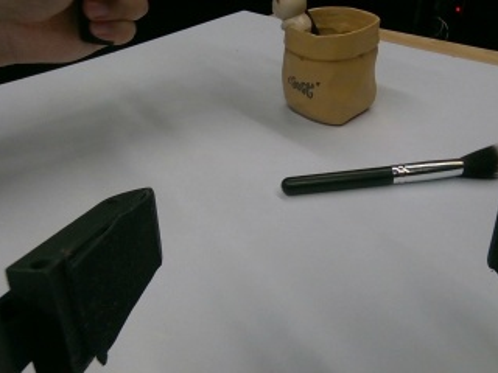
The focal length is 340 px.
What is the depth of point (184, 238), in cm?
21.0
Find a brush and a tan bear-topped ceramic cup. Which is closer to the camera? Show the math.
Brush: at (483, 163), depth: about 21.7 cm
Tan bear-topped ceramic cup: at (329, 58), depth: about 25.5 cm
Comparison: 21.7 < 25.5
Answer: brush
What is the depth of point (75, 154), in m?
0.294
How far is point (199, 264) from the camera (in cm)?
19.4
